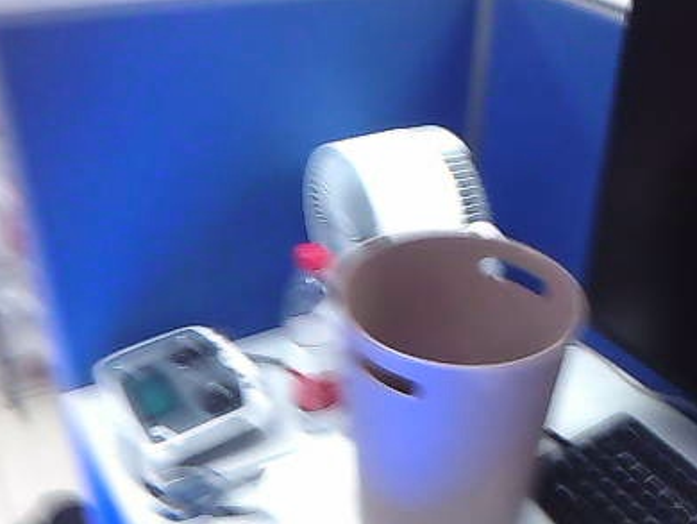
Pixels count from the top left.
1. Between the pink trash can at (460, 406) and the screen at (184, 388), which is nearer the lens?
The pink trash can
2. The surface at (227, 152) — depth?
976 mm
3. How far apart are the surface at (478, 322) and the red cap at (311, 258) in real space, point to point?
199 mm
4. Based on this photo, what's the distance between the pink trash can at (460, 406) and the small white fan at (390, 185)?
364 mm
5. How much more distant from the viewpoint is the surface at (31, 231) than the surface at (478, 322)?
139 mm
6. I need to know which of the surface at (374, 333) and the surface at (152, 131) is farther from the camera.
The surface at (152, 131)
